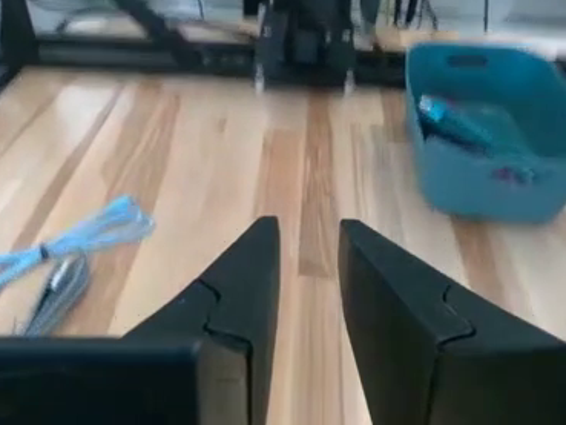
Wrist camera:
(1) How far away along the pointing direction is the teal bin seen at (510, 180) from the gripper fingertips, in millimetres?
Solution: Approximately 267 mm.
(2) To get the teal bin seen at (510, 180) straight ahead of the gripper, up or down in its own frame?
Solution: It's down in the gripper's frame.
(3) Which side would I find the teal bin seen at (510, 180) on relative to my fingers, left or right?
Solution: Right, judging by the image.
